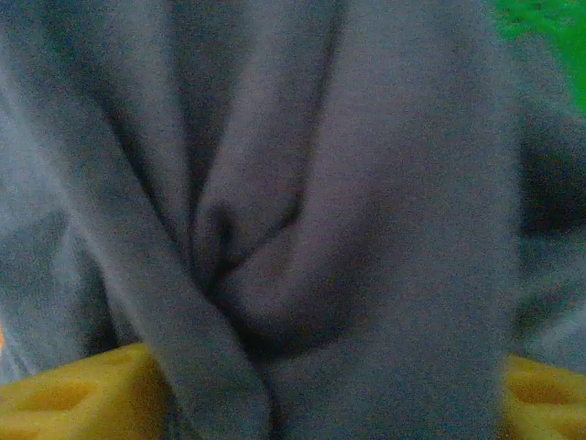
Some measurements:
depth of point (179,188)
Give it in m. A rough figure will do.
Point (179,188) sits about 0.08 meters away.

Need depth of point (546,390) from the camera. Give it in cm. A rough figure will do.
The depth is 7 centimeters.

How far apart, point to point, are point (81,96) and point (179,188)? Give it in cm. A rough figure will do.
Around 3 centimeters.

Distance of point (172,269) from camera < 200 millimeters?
yes

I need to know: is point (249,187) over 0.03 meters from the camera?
yes

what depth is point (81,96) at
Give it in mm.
81 millimeters, roughly.

